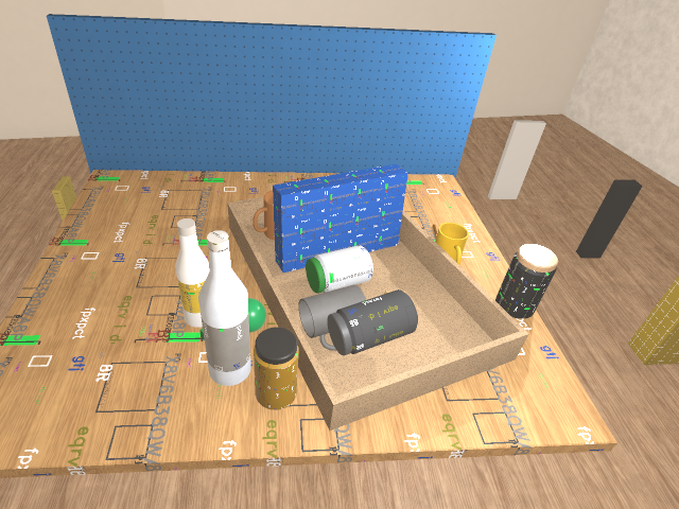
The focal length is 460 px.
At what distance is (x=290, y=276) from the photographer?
103.4 centimetres

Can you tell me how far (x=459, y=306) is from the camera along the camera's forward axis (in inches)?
39.73

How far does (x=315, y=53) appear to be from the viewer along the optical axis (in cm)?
119.2

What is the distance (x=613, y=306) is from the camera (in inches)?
91.11

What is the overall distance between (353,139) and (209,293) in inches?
32.41

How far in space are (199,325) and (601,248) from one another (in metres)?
2.378

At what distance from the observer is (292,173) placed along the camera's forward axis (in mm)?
1400

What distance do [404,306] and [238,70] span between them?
0.784 meters

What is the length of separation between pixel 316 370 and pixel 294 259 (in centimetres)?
33.2

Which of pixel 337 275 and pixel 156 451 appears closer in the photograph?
pixel 156 451

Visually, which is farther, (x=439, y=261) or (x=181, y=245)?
(x=439, y=261)

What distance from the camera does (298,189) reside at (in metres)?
0.950

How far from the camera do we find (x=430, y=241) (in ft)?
3.490

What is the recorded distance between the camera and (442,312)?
3.253ft

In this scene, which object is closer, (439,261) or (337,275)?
(337,275)

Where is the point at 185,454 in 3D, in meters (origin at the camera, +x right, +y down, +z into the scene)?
(-0.239, 0.309, 0.699)

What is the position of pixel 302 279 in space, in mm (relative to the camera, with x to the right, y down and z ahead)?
(-83, 56, 1029)
